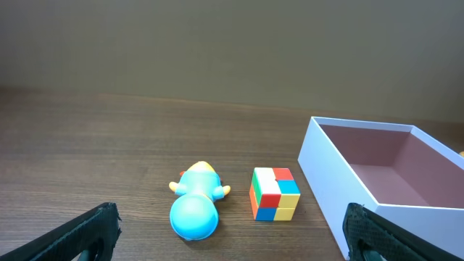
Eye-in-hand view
Centering the claw on the blue duck toy at pixel (193,217) means moving it 4 centimetres to the left and 12 centimetres down.
The gripper's remaining advance to be level with the blue duck toy at pixel (193,217) is 11 centimetres.
To center on the colour cube at pixel (274,191), the arm must translate right.
To be level with the colour cube at pixel (274,191), the gripper must still advance 15 centimetres.
